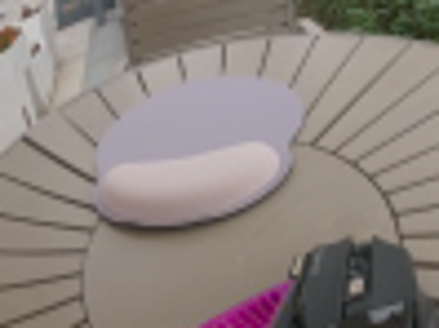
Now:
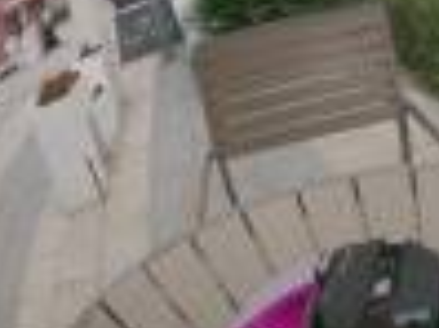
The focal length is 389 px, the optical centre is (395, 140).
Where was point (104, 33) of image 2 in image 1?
out of view
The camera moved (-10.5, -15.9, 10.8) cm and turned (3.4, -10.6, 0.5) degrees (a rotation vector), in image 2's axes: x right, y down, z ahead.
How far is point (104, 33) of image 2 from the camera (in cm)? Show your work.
Same point in image 1: out of view, so can't triangulate
Estimated depth ≈ 369.6 cm
